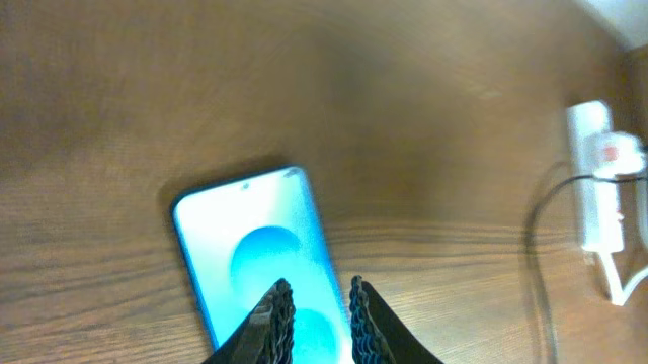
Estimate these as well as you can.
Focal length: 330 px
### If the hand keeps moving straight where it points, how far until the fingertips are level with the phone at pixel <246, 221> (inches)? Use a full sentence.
Only counting the approach direction, the phone at pixel <246, 221> is forward of the fingertip plane by 2.7 in.

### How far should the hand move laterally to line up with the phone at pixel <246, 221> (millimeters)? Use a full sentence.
Compared with the fingertips, the phone at pixel <246, 221> sits off to the side by 38 mm left.

